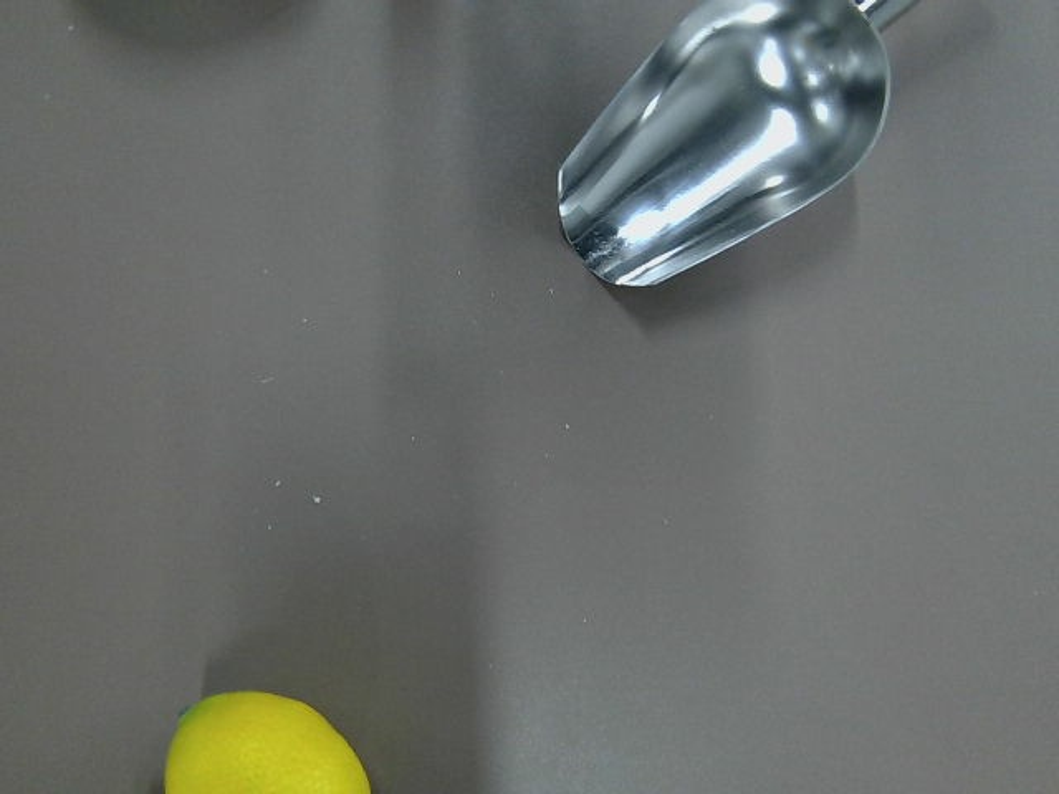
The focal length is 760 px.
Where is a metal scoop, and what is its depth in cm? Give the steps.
Pixel: (730, 131)
Edges: (655, 51), (820, 196)
Size in the image = √((820 - 655)² + (196 - 51)²) = 220 px
Real size ≈ 9.5 cm
Depth = focal length · real size / size in the image = 760 · 9.5 / 220 = 32.8 cm
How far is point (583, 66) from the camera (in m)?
0.360
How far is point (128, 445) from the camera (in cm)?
35.3
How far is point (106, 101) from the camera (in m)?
0.367
